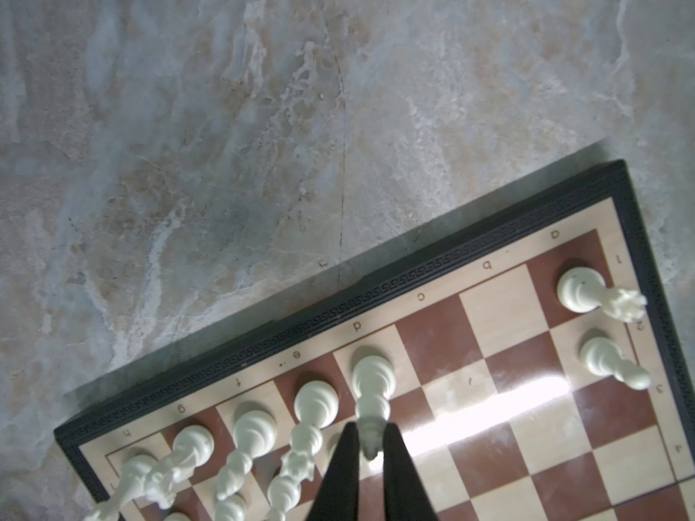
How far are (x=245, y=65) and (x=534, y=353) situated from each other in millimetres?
176

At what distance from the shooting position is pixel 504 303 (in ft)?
0.409

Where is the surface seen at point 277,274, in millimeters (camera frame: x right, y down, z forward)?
(-34, 7, 147)

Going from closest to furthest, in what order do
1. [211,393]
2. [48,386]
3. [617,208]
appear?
1. [617,208]
2. [211,393]
3. [48,386]

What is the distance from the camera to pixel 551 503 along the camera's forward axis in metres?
0.135

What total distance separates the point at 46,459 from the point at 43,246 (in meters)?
0.114

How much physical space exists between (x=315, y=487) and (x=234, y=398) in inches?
2.25

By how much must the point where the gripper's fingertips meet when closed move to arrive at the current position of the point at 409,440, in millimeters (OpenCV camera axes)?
(24, 27, 44)

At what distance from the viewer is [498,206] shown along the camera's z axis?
0.133m

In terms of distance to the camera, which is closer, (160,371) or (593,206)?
(593,206)

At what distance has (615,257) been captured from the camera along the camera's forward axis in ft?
0.387

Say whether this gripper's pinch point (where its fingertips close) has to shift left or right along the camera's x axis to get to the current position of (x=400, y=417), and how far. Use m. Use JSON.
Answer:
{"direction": "right", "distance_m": 0.019}

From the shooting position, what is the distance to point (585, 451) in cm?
13.0

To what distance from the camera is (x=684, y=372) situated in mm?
121

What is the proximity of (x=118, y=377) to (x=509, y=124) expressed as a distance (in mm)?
228

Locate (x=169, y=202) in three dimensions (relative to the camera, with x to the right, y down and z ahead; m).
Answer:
(-0.084, -0.026, 0.148)

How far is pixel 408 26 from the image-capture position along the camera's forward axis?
12.7 cm

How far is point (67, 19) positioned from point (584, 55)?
225mm

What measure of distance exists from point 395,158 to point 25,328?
0.206m

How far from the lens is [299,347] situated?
136mm

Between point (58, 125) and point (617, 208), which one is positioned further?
point (58, 125)

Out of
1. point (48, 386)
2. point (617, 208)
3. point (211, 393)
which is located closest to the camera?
point (617, 208)

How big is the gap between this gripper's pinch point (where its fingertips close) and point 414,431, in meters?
0.055

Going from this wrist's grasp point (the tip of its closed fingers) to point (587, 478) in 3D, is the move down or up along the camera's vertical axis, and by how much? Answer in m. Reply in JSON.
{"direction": "down", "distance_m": 0.045}

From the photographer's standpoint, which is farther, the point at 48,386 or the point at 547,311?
the point at 48,386

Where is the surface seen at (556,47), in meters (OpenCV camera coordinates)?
(0.090, -0.086, 0.122)

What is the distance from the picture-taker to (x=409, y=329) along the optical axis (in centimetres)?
13.0
